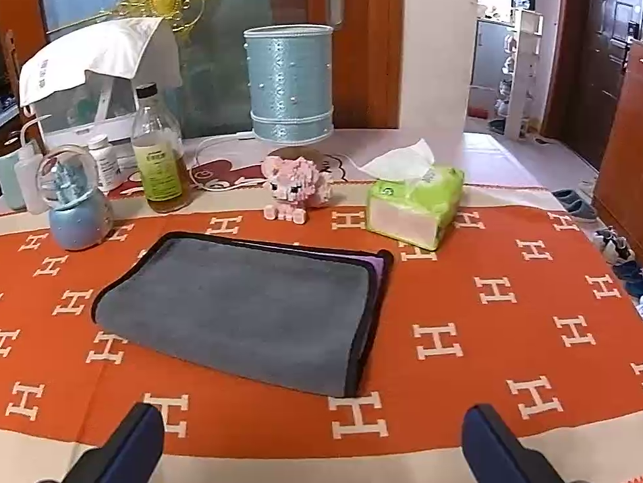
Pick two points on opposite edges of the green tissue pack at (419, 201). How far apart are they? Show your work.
Physical span ~ 11.1 cm
Endpoints: (372, 186), (455, 213)
Span in pixels = sqrt((455 - 372)**2 + (213 - 186)**2) = 87 px
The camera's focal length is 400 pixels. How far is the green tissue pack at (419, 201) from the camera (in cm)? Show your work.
Depth = focal length * physical span / span in pixels = 400 * 11.1 / 87 = 51.0 cm
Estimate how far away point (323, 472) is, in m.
0.30
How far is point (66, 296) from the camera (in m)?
0.46
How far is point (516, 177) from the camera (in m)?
0.66
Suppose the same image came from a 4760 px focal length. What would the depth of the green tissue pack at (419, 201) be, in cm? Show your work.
Depth = focal length * physical span / span in pixels = 4760 * 11.1 / 87 = 607.3 cm
